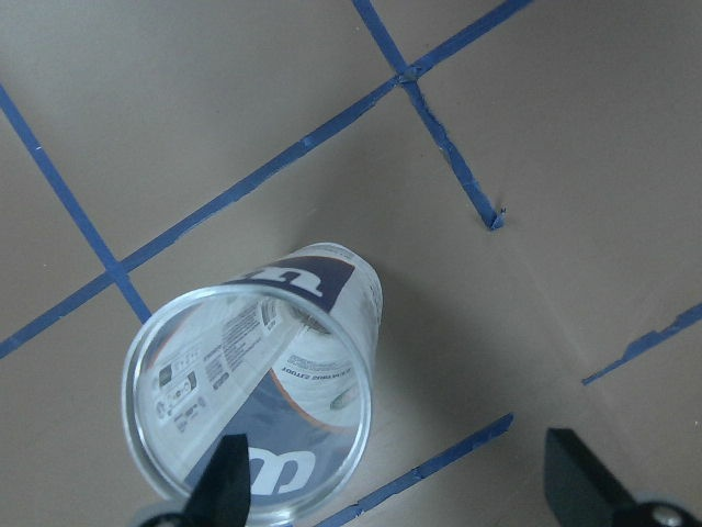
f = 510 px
How far does the spot at x=395, y=405 lie from the point of view of this shot? A rough figure will do. Tell me briefly. -> The distance between the lens and the spot at x=395, y=405 is 361 mm.
depth from camera for the spot at x=631, y=131
A rough figure will do. Tell me briefly. -> The distance between the lens and the spot at x=631, y=131 is 331 mm.
What's the distance from my viewpoint to the spot at x=63, y=443? A rough figure will do. Tell me briefly. -> From the viewpoint of this photo, the spot at x=63, y=443 is 382 mm away.
How much distance separates the camera from the spot at x=244, y=447? A rough figure will do. Tell me briefly. -> The camera is separated from the spot at x=244, y=447 by 141 mm.
How far into the scene is the spot at x=299, y=350, counting from the camera? A rough figure will do. Tell me briefly. -> In this image, the depth of the spot at x=299, y=350 is roughly 313 mm.
Find the depth of the spot at x=196, y=64. A rough figure will do. Tell me briefly. -> From where the picture was taken, the spot at x=196, y=64 is about 345 mm away.
Depth to the spot at x=466, y=335, please. A rough figure will do. Tell me briefly. -> The spot at x=466, y=335 has a depth from the camera of 353 mm.
